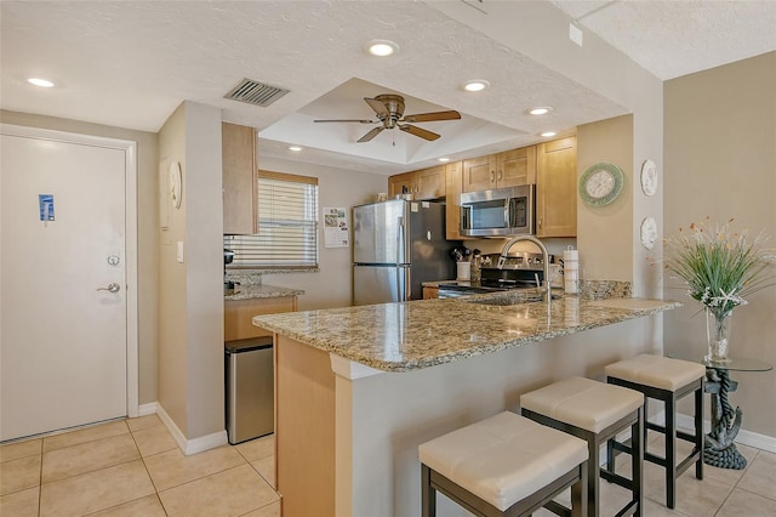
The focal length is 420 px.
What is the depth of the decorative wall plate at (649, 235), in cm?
284.3
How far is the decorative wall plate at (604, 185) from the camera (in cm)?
285.9
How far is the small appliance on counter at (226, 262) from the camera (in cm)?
335.2
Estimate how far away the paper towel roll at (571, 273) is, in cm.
293.2
